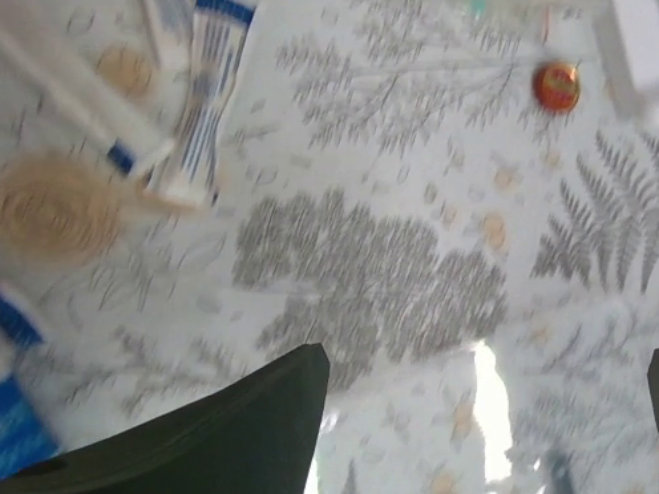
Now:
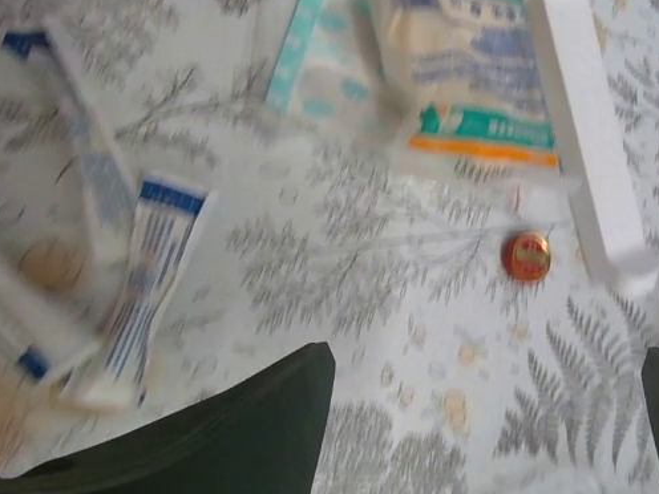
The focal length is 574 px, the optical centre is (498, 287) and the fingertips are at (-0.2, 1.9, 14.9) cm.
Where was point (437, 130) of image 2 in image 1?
out of view
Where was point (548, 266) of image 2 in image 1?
[577, 97]
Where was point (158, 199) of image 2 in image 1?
[213, 7]
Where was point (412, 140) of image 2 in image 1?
out of view
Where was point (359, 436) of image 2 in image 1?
[408, 248]
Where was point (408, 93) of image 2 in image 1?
out of view
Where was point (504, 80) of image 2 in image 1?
out of view
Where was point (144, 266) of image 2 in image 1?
[206, 72]
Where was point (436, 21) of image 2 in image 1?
out of view
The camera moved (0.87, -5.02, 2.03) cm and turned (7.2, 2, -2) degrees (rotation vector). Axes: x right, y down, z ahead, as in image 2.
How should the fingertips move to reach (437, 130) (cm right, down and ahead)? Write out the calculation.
Same point in image 1: out of view, so can't triangulate
Estimated depth ≈ 22.4 cm
Right of the camera = (x − centre x) × depth / focal length = (437 − 498) × 22.4 / 574 = -2.4 cm
Down from the camera = (y − centre y) × depth / focal length = (130 − 287) × 22.4 / 574 = -6.1 cm
Offset = (right, down, depth) − fingertips = (-2.4, -6.1, 22.4) − (-0.2, 1.9, 14.9) = (-2.2, -8.0, 7.5) cm
If I closed now, would that point be between the fingertips? no
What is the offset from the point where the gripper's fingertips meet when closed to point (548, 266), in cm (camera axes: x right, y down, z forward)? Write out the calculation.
Same point in image 1: (577, 97)
Lens distortion: small
Corrected for the turn = (577, 97) rotated by (-7.2, -2, 2) degrees = (560, 177)
Disparity in y = 177 − 266 = -89 px
Pixels from centre = 177 − 287 = -110 px
Depth = (focal length × move down − pixels from centre × move ahead) / disparity = (574 × (-5.02) − (-110) × 2.03) / (-89) = (-2881.48 − (-223.3)) / (-89) = -2658.18 / (-89) = 29.9 cm
Right of the camera = (x − centre x) × depth / focal length = (548 − 498) × 29.9 / 574 = 2.6 cm
Down from the camera = (y − centre y) × depth / focal length = (266 − 287) × 29.9 / 574 = -1.1 cm
Offset = (right, down, depth) − fingertips = (2.6, -1.1, 29.9) − (-0.2, 1.9, 14.9) = (2.8, -3.0, 15.0) cm
If I closed now, would that point be between the fingertips? no
